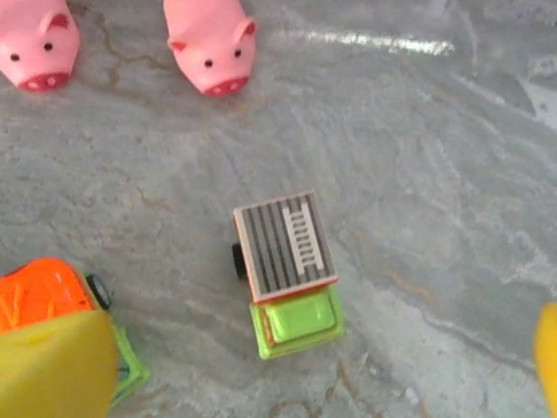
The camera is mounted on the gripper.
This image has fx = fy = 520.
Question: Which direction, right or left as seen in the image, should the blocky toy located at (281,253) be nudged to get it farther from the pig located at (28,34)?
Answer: right

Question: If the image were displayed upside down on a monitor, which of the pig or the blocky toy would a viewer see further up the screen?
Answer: the blocky toy

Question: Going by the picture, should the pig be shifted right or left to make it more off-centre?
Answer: left

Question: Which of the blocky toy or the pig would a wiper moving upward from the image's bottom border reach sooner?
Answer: the blocky toy

